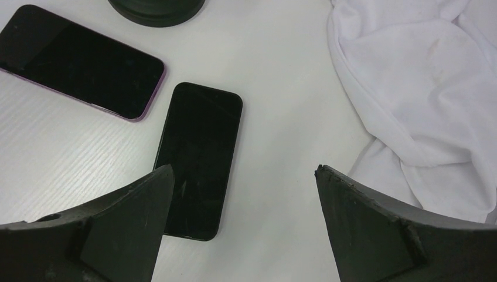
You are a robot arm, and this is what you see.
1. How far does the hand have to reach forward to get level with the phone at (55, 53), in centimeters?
Approximately 13.5 cm.
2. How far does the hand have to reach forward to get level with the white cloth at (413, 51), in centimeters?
Approximately 16.4 cm.
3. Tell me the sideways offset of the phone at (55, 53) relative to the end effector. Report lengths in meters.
It's 0.181 m to the left.
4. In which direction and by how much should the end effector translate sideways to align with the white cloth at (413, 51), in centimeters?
Best guess: 18.0 cm to the right.
